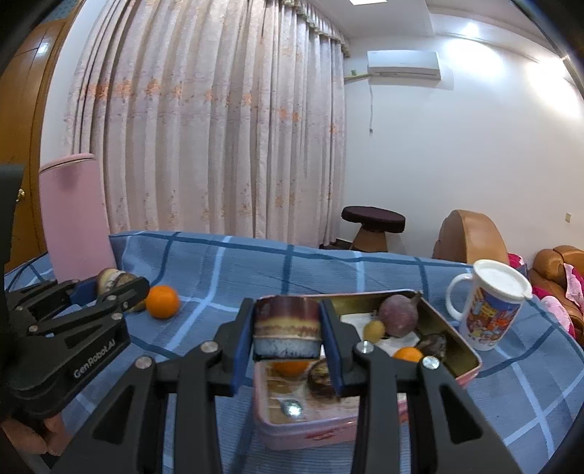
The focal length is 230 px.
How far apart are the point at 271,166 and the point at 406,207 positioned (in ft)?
5.09

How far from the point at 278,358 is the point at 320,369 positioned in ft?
0.33

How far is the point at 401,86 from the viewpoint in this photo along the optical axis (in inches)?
66.69

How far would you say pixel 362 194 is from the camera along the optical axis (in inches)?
94.96

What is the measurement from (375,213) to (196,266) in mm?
1919

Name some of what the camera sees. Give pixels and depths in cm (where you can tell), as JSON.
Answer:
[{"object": "pink tin", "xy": [310, 424], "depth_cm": 10.2}, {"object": "small yellow fruit", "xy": [374, 329], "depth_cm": 22.4}, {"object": "white printed mug", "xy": [489, 305]}, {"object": "orange", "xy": [163, 302], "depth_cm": 24.3}, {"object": "purple passion fruit", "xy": [398, 315], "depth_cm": 22.0}]

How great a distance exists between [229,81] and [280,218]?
1108 mm

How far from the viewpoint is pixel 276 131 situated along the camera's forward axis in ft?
4.89

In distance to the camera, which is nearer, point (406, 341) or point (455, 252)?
point (406, 341)

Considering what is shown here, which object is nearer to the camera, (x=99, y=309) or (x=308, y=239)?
(x=99, y=309)

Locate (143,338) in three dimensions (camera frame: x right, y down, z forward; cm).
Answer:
(-16.5, 10.4, 20.8)

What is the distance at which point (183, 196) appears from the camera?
3.724 feet

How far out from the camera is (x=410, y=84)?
5.311 feet

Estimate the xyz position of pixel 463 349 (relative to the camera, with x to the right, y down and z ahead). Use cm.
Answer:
(17.7, 9.9, 15.1)

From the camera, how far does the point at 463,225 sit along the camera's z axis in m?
0.95

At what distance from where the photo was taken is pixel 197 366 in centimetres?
6.7

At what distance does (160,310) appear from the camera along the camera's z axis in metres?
0.24

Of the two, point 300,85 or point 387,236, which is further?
point 387,236
